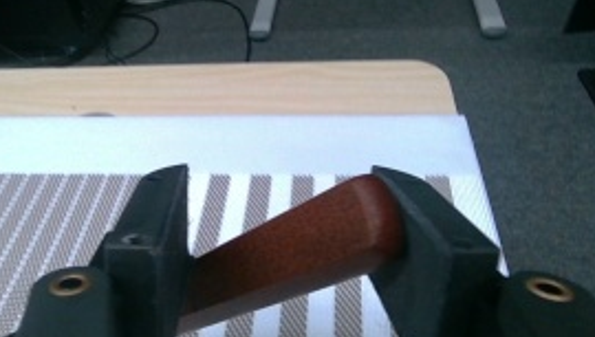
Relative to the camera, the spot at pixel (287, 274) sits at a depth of 0.095 m.
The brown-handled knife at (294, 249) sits 0.095 m from the camera.
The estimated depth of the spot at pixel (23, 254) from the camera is 0.229 m.
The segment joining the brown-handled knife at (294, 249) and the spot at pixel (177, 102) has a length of 0.274 m.
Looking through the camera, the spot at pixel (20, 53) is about 1.464 m away.
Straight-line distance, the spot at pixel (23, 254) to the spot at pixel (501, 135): 1.322 m.
